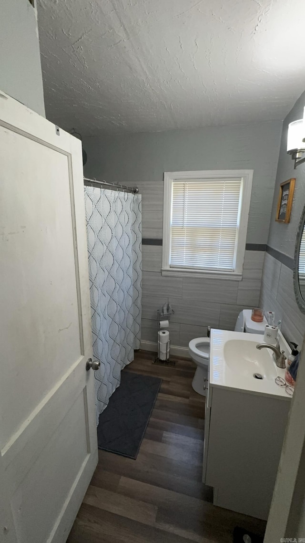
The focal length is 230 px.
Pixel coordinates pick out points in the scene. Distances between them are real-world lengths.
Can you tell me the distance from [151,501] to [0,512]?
102 centimetres

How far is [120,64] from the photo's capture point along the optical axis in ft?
4.17

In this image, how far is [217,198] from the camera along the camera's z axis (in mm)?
2307

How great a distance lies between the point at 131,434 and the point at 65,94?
2.53m

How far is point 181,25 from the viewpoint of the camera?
3.31 feet

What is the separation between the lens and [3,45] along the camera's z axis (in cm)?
71

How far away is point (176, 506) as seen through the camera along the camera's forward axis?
1.31 meters

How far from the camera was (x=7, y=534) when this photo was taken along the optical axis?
27.3 inches

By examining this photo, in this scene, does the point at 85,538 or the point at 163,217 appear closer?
the point at 85,538

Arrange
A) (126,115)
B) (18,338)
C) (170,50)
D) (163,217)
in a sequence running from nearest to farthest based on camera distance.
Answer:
1. (18,338)
2. (170,50)
3. (126,115)
4. (163,217)

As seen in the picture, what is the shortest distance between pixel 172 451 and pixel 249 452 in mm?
639

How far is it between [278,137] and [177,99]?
1.00 metres

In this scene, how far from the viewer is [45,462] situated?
0.92m

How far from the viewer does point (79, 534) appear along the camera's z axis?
1.18m

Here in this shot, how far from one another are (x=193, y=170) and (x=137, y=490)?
2.53m

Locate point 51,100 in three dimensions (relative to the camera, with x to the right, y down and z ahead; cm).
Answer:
(-75, -128, 171)

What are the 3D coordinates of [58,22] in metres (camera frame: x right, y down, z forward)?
(-0.41, -1.09, 1.00)

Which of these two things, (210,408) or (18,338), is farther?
(210,408)

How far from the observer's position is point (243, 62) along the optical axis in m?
1.25

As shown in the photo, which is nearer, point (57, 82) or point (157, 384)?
point (57, 82)

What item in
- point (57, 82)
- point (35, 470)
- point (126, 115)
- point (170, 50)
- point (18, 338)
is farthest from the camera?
point (126, 115)

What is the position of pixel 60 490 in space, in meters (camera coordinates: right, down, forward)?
(-0.43, 1.01, 1.06)

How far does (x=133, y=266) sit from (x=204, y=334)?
3.63 ft
